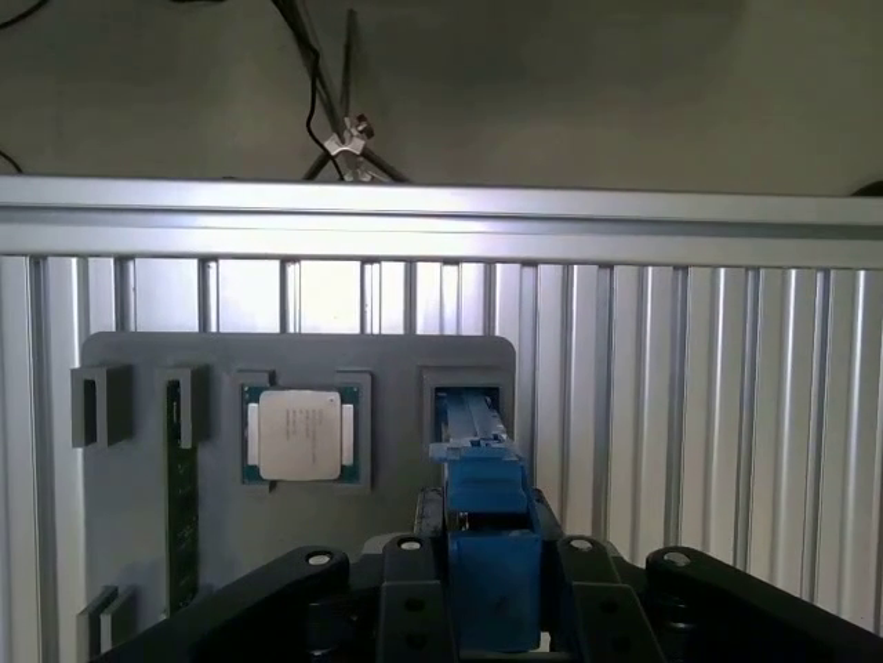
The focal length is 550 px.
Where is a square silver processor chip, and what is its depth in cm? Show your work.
Location: (301, 435)
Edge pixels: (300, 390), (300, 481)
Apparent size = 481 - 390 = 91 px
Actual size: about 4.2 cm
Depth = focal length * actual size / apparent size = 550 * 4.2 / 91 = 25.4 cm
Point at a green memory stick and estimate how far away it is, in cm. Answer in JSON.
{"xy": [180, 504], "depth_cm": 24.6}
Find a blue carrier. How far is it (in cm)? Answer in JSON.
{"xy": [486, 504], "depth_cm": 12.1}
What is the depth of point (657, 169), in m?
1.12
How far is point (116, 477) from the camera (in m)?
0.25
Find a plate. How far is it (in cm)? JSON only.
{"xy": [138, 525], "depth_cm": 25.6}
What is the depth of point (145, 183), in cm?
25.8
